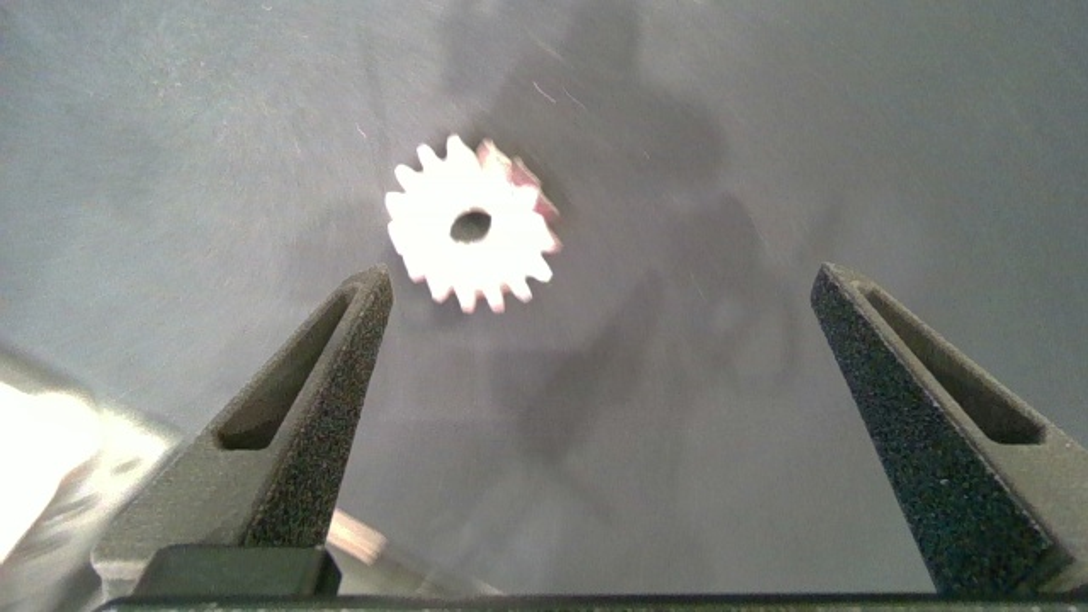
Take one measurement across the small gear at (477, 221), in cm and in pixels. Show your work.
True span ≈ 4.7 cm
Edge pixels: (403, 259), (539, 190)
Span in the image = √((539 - 403)² + (259 - 190)²) = 153 px
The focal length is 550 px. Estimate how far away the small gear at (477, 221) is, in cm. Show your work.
Depth = focal length × true span / span in the image = 550 × 4.7 / 153 = 16.9 cm
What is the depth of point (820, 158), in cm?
18.4
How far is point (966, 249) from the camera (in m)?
0.198
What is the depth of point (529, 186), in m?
0.159
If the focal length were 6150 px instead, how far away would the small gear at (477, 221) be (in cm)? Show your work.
Depth = focal length × true span / span in the image = 6150 × 4.7 / 153 = 188.9 cm
